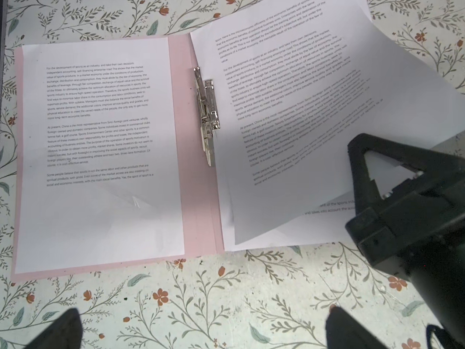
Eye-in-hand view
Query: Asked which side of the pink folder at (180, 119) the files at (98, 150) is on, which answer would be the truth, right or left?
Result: Left.
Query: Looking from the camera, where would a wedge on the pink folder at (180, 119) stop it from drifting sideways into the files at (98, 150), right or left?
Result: Left.
